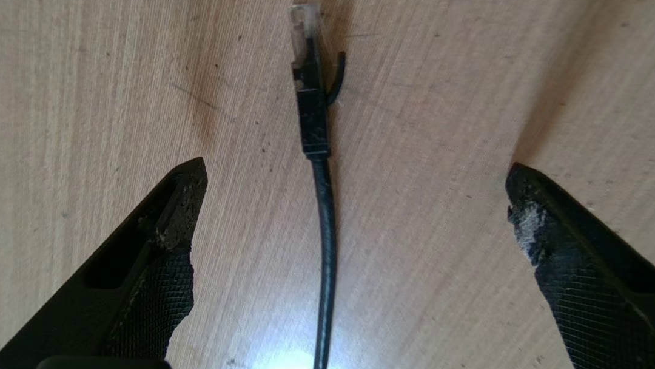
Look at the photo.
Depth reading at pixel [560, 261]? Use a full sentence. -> In this image, the depth of pixel [560, 261] is roughly 0.089 metres.
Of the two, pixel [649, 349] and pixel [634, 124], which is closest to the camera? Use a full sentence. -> Weighing pixel [649, 349] against pixel [634, 124] for camera distance, the nearer is pixel [649, 349].
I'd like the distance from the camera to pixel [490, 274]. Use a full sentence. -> The distance from the camera to pixel [490, 274] comes out to 0.149 metres.
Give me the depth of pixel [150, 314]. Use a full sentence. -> Pixel [150, 314] has a depth from the camera of 0.075 metres.
